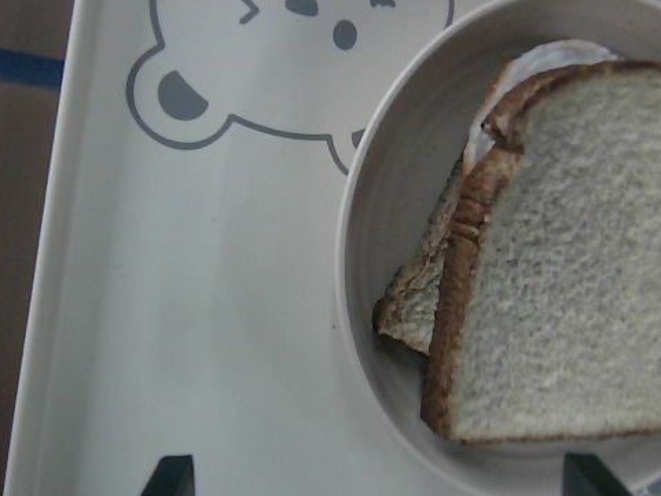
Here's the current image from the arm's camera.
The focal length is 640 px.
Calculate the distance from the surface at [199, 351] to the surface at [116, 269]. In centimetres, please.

4.0 cm.

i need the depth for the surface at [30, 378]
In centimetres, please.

19.8 cm.

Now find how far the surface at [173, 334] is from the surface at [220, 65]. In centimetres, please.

9.2 cm.

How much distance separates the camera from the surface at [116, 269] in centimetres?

20.9 cm.

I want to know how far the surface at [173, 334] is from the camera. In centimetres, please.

21.7 cm.

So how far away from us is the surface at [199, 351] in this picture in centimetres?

22.0 cm.

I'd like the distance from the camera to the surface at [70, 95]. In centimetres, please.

19.7 cm.

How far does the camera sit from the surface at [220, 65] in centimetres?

21.4 cm.

